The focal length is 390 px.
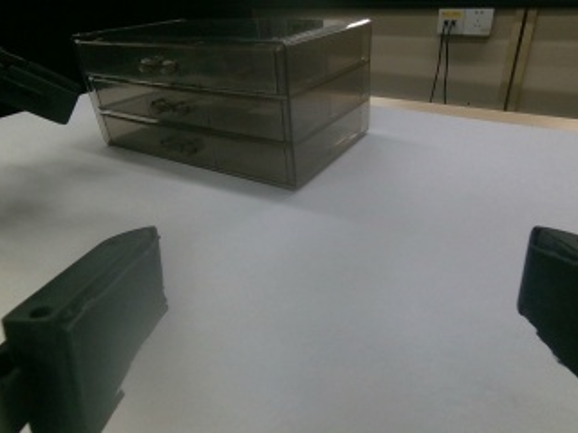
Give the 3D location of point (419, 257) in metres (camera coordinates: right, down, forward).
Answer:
(0.073, 0.023, 0.216)

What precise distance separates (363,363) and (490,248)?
0.107 m

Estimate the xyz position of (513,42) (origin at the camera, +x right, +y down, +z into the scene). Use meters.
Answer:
(0.679, -0.526, 1.149)

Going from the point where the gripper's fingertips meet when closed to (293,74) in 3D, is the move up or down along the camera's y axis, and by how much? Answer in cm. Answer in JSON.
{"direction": "up", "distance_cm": 9.7}

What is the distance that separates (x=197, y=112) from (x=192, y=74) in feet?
0.094

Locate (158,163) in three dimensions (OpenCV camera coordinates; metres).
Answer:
(-0.115, -0.047, 0.350)

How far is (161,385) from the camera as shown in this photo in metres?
0.162

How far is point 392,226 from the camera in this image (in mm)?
241

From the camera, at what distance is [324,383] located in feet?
0.512

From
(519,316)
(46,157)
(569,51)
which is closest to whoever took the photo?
(519,316)

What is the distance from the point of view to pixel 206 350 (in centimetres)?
17.5

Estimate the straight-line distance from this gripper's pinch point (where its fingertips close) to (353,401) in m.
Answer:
0.075

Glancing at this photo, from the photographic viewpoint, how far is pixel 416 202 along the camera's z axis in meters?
0.261

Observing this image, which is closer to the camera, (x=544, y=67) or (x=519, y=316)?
(x=519, y=316)

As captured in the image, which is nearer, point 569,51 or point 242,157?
point 242,157

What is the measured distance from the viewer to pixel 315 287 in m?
0.202

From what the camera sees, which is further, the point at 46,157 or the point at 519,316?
the point at 46,157

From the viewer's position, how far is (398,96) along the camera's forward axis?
4.787ft

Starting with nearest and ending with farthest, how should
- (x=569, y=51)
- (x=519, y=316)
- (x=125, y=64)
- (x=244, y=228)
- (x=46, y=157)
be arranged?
(x=519, y=316)
(x=244, y=228)
(x=125, y=64)
(x=46, y=157)
(x=569, y=51)

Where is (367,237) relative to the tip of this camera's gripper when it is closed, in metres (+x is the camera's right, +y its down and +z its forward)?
(0.034, 0.006, 0.123)

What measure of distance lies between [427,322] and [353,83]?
0.210 meters

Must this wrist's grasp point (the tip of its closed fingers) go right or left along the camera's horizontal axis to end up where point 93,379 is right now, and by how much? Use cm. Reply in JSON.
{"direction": "left", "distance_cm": 4.4}

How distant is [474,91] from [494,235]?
125.1cm

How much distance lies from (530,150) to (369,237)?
0.574 ft

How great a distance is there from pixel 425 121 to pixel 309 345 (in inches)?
11.01

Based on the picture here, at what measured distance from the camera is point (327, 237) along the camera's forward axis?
238 millimetres

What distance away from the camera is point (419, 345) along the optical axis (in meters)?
0.167
